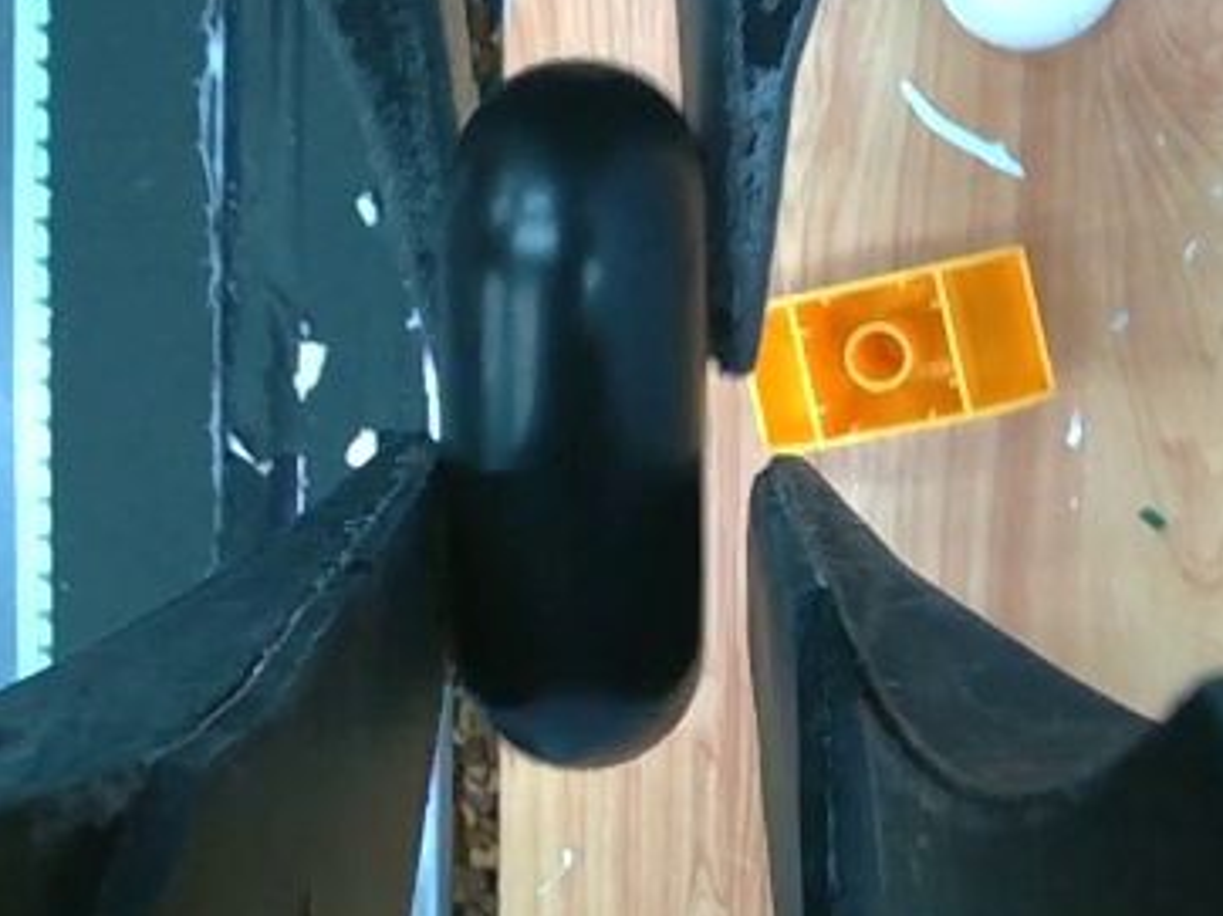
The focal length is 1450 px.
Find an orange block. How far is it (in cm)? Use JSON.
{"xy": [903, 349], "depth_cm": 29.5}
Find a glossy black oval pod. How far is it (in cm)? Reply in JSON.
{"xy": [576, 204], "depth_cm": 12.4}
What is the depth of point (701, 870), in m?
0.35
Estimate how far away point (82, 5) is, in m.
0.39
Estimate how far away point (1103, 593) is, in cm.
32.1
